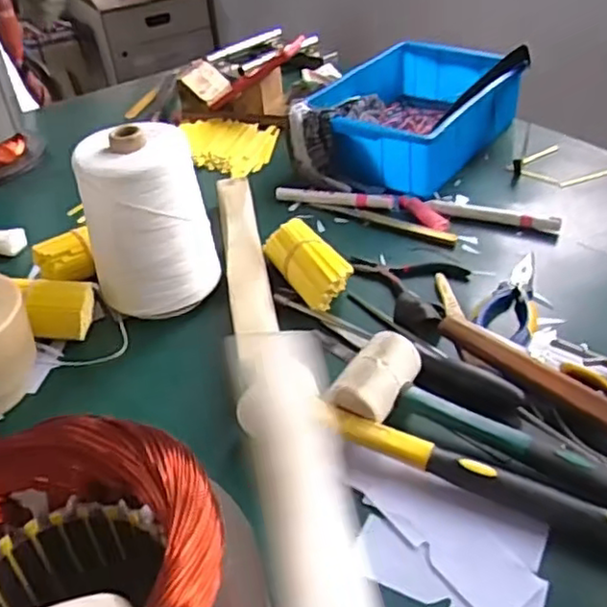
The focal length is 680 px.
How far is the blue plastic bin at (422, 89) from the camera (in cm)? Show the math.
Edge pixels: (305, 112), (517, 112)
Real span: about 28.2 cm
Span in the image = 517 - 305 = 212 px
Depth = focal length * real span / span in the image = 680 * 28.2 / 212 = 90.5 cm
